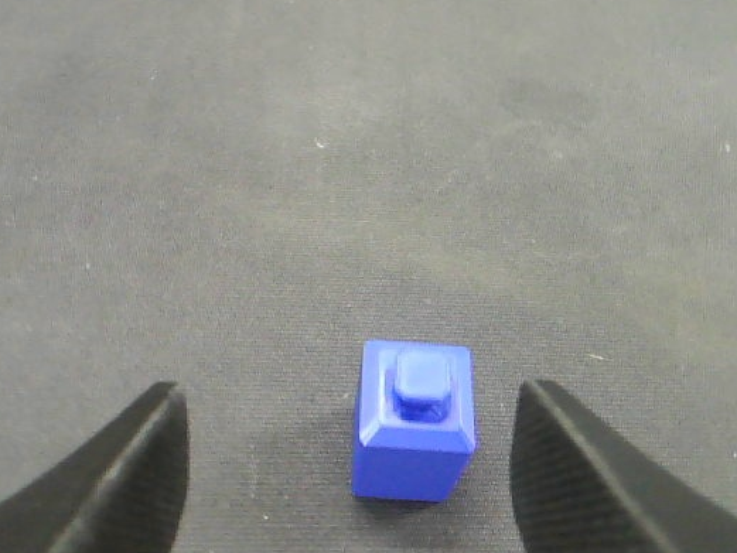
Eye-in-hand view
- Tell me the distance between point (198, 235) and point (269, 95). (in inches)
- 5.0 in
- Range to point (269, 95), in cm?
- 47.4 cm
